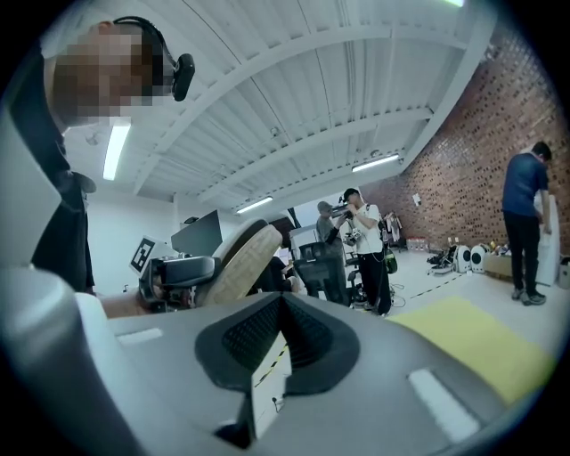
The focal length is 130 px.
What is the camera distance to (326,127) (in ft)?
6.443

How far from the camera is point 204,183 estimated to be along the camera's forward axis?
2752mm

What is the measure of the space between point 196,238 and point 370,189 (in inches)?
274.56

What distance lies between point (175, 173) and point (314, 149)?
2.866 meters

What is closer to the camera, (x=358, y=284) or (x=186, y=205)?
(x=358, y=284)

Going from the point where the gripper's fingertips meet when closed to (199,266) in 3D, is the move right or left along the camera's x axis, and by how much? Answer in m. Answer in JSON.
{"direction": "left", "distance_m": 0.088}

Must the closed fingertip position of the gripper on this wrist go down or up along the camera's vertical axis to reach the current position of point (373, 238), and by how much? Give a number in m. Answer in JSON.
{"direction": "down", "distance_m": 0.099}

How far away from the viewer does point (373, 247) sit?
138.4 cm

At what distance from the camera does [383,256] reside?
4.452 ft

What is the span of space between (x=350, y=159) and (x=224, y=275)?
12.862 feet

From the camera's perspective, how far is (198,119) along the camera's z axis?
130.9cm

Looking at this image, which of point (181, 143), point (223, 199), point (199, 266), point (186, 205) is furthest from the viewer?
point (223, 199)

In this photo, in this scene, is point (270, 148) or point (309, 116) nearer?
point (309, 116)

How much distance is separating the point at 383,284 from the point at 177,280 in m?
1.849

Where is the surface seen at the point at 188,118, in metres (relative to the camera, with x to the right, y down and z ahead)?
(-1.104, -1.249, 1.110)

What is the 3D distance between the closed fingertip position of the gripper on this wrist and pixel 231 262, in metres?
0.069

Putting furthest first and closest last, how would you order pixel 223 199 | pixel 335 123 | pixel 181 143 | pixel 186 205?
pixel 223 199, pixel 186 205, pixel 335 123, pixel 181 143

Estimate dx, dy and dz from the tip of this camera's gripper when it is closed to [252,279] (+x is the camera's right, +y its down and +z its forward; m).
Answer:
(-0.031, 0.014, 0.051)

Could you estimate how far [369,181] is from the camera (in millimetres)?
3559

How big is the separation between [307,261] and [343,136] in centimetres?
220.5

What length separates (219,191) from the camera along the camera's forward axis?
2915mm

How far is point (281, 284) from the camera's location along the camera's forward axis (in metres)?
2.051

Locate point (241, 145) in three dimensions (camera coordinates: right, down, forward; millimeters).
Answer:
(-706, -1357, 2033)

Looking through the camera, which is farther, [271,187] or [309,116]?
[271,187]

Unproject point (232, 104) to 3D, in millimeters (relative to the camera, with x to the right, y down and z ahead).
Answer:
(-637, -1500, 1270)

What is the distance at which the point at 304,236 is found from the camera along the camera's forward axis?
16.390 feet

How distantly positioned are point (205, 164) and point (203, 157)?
0.205 meters
